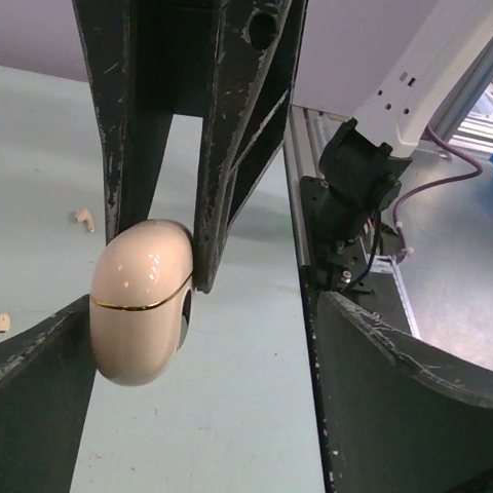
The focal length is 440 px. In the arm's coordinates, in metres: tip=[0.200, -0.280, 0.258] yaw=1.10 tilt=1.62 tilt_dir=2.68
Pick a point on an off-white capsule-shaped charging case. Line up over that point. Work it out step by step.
Off-white capsule-shaped charging case: at (142, 276)
Spot straight below the gripper: (208, 303)
Offset right in the image ≈ -0.022 m
Offset up in the image ≈ -0.017 m (as if seen from straight overhead; perspective puts the point's pixel above the landing spot)
Image right, in the arm's axes = (cos(yaw), sin(yaw)) = (cos(1.10), sin(1.10)) = (0.454, 0.891)
Image up, in the arm's axes = (-sin(yaw), cos(yaw)) = (-0.891, 0.454)
Move = offset right × image right + offset up × image up = -0.022 × (0.454, 0.891) + (-0.017) × (-0.891, 0.454) = (0.005, -0.027) m
Goal = tip + move = (0.200, -0.280) + (0.005, -0.027) = (0.205, -0.307) m
Distance to move = √(0.005² + (-0.027)²) = 0.027 m
Already lined up (within 0.02 m)? 0.027 ≥ 0.02, so no
